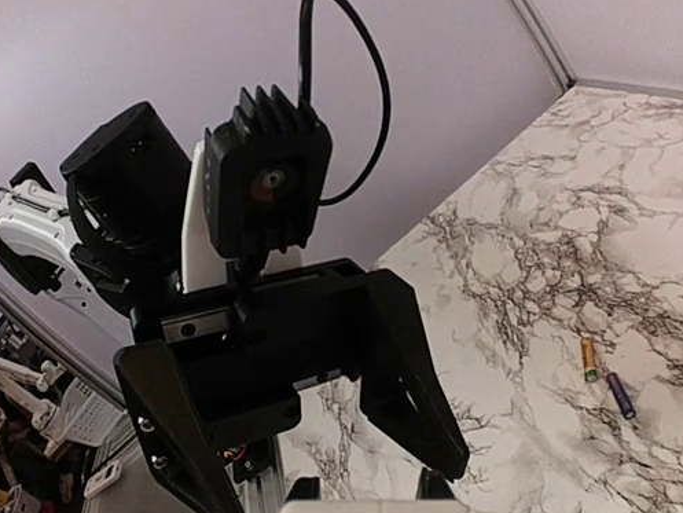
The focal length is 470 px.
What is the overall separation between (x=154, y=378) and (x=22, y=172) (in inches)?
15.54

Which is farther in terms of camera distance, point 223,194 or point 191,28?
point 191,28

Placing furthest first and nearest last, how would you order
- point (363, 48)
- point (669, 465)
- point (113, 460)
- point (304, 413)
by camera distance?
point (113, 460) → point (363, 48) → point (304, 413) → point (669, 465)

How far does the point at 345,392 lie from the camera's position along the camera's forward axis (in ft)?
1.855

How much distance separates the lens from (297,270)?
7.91 inches

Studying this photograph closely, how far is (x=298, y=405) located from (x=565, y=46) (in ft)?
2.615

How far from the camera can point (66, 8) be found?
579mm

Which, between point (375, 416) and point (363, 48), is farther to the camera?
point (363, 48)

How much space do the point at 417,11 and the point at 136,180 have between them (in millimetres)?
653

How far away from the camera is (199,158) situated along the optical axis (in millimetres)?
150

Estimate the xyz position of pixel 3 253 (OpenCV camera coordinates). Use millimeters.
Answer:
(-356, -3, 412)

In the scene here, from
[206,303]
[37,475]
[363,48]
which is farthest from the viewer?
[37,475]

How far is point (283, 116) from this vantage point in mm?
130

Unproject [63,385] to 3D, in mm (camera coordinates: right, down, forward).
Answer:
(-805, 372, 1178)

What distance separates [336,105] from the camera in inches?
28.55

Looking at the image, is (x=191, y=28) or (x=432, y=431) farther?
(x=191, y=28)

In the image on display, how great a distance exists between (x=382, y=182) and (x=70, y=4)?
1.941 feet

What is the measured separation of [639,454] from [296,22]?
700mm

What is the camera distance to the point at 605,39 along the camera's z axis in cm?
60.9

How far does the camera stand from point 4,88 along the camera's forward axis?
1.949 ft

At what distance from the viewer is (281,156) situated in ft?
0.435

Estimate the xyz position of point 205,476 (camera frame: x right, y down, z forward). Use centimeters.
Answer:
(-4.0, 6.3, 12.4)

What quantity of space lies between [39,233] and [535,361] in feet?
1.497
